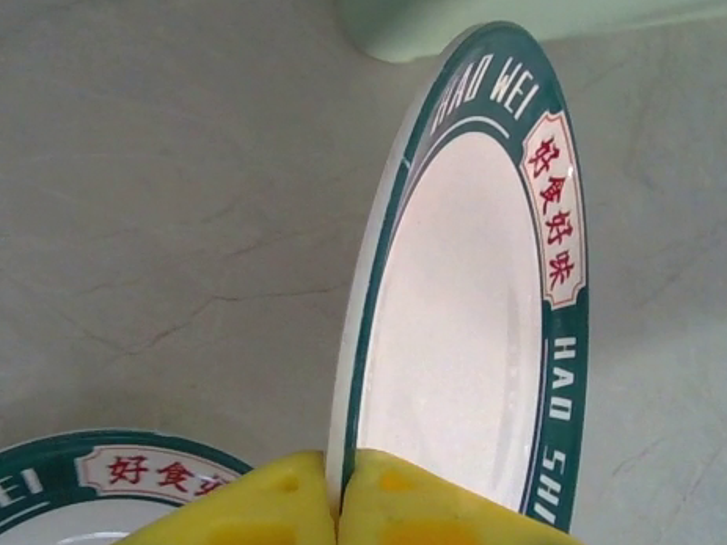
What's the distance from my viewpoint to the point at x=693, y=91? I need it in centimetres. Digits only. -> 30.1
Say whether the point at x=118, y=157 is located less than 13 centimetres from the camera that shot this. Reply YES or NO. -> NO
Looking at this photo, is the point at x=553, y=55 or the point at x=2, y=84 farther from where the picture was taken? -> point at x=553, y=55
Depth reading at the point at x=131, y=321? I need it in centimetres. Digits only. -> 21.6
